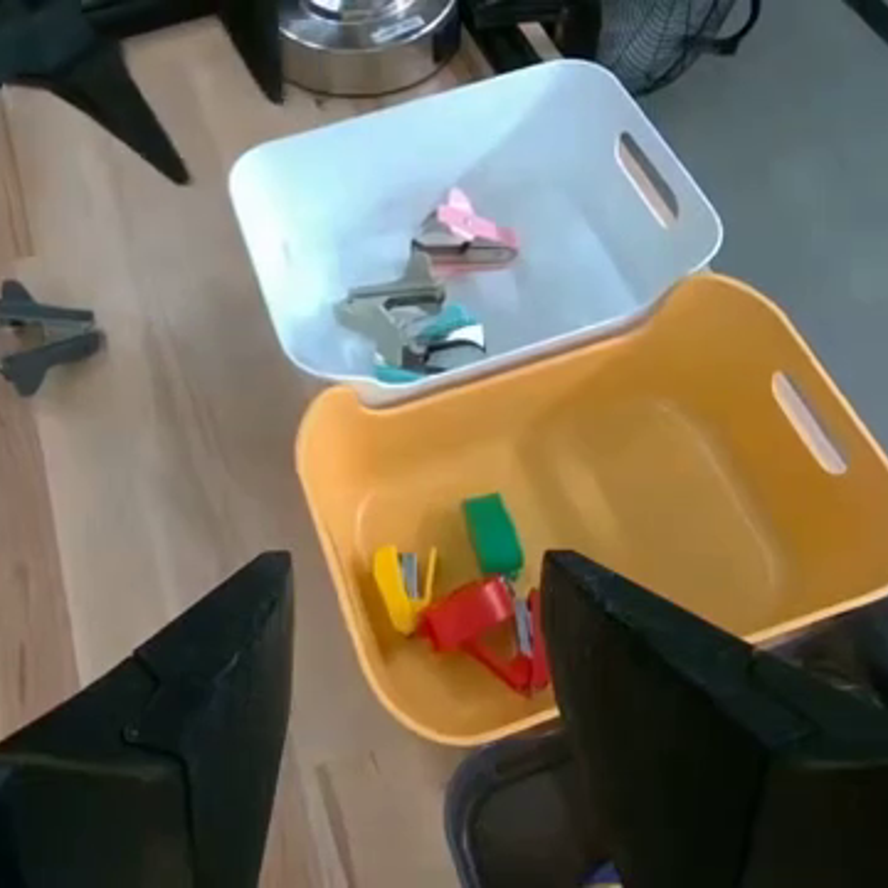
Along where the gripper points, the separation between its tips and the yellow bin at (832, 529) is 18.7 centimetres.
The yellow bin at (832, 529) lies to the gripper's right.
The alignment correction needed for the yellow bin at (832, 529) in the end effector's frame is 17.9 centimetres right and 8.7 centimetres down.
